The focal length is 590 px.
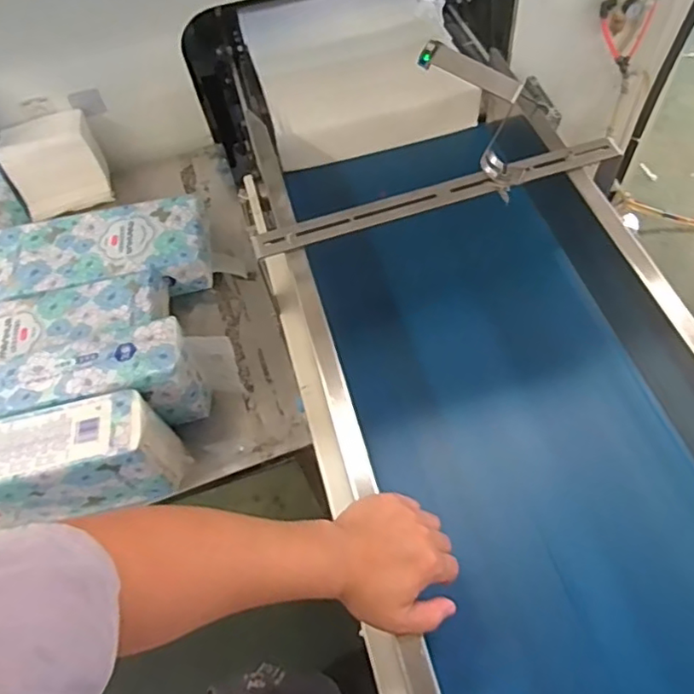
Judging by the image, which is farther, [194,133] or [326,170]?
[194,133]

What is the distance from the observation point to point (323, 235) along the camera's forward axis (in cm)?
81.7

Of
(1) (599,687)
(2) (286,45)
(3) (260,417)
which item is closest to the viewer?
(1) (599,687)

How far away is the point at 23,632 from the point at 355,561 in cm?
29.7

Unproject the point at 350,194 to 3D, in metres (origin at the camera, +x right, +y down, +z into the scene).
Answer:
(0.009, -0.298, 1.104)

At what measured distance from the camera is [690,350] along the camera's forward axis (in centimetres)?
70.2

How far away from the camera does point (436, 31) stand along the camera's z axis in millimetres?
1116

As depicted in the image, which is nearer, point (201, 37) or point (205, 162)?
point (205, 162)

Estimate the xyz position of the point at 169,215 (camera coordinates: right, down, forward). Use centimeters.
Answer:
(-31.3, -24.0, 103.9)

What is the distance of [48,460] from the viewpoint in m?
0.767

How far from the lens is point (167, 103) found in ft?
3.804

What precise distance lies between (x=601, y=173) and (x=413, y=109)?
0.361 m

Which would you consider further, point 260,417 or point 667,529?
point 260,417

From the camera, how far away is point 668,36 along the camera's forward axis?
1.323 meters

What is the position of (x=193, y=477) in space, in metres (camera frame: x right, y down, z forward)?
(-0.221, 0.181, 0.911)

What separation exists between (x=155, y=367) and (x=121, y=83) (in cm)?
63.3

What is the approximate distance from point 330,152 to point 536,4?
0.612 metres

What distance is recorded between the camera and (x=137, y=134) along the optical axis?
122.2 cm

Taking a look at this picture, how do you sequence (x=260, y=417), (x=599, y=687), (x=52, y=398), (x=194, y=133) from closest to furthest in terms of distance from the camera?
(x=599, y=687)
(x=52, y=398)
(x=260, y=417)
(x=194, y=133)

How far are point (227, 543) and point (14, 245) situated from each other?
2.599ft

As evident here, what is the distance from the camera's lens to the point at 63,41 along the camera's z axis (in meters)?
0.989

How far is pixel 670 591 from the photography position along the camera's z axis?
2.297 ft

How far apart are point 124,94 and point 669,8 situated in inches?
49.58
